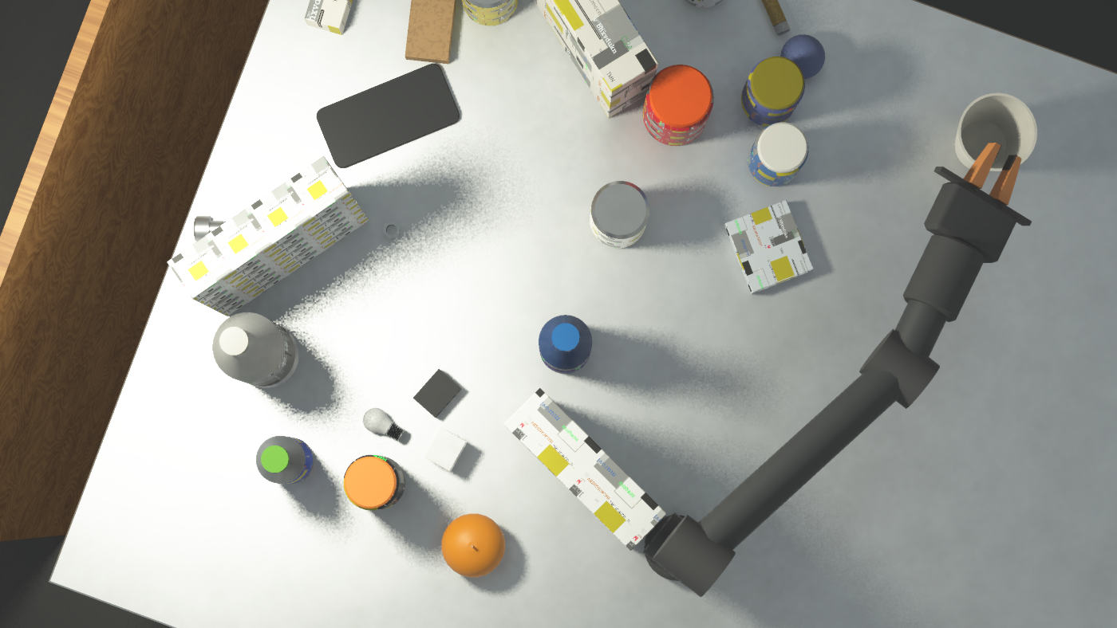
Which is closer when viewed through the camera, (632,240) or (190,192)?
(632,240)

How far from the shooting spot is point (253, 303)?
301.7 centimetres

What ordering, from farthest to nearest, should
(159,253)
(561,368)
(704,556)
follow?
(159,253)
(561,368)
(704,556)

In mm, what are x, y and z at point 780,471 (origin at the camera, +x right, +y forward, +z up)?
(226, 2629, -160)

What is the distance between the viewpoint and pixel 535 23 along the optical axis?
3039 millimetres

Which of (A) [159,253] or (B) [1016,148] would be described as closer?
(B) [1016,148]

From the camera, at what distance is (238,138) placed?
303.0 centimetres

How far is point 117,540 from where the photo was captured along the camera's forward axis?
9.839 feet

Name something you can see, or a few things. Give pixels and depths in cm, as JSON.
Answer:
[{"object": "box", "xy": [585, 469], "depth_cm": 272.2}]

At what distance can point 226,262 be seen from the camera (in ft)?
8.944

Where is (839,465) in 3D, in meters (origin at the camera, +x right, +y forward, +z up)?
(0.327, 3.004, -0.176)

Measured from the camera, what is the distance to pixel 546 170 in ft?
9.932

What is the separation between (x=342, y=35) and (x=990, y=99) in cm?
75.6

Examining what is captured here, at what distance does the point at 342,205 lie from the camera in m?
2.787

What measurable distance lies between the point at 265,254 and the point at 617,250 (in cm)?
46.2

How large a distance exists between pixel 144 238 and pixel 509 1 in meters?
0.862

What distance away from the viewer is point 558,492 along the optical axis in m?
3.002

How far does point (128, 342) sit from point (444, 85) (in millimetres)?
924
